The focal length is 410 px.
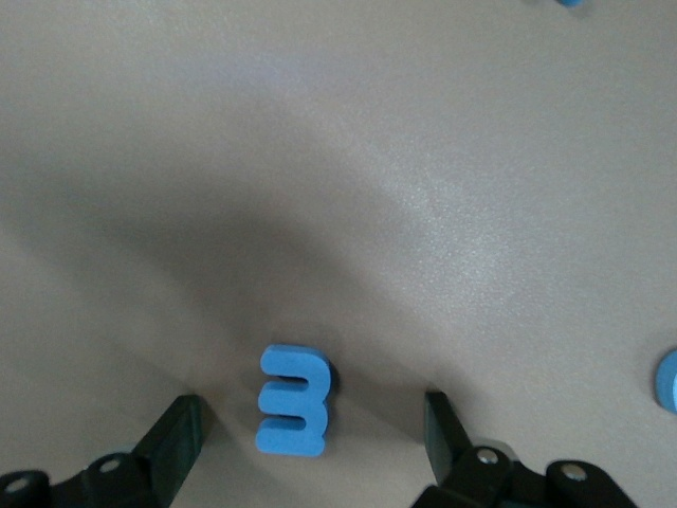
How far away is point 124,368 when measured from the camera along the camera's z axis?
0.470 ft

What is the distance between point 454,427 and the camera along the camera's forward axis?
125mm

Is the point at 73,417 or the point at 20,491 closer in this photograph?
the point at 20,491

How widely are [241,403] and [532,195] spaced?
0.407ft

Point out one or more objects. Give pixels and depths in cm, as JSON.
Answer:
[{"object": "blue letter", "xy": [294, 401], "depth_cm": 13.6}]

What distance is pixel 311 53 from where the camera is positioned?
0.134 m

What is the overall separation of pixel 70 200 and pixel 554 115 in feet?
0.545

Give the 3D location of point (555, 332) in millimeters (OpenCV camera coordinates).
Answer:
(75, 27, 142)

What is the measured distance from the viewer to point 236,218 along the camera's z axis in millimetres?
139

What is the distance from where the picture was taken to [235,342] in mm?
142

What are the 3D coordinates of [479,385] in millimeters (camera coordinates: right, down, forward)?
(49, 46, 144)

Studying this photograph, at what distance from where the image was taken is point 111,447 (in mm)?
146

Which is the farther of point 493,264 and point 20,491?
point 493,264

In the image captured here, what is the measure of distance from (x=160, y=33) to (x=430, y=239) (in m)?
0.113

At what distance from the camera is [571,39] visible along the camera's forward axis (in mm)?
134

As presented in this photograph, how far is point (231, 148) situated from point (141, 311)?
6.4 cm

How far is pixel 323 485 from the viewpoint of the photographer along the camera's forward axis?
0.147 metres
